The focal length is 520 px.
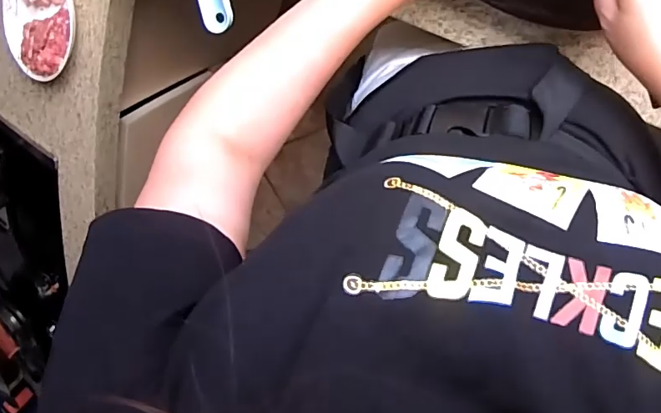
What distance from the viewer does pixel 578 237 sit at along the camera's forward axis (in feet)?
0.64

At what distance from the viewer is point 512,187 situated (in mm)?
212

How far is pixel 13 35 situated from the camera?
2.190 ft

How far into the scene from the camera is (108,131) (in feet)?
2.44

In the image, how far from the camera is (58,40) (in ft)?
2.06

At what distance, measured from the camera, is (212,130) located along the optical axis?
36.0cm
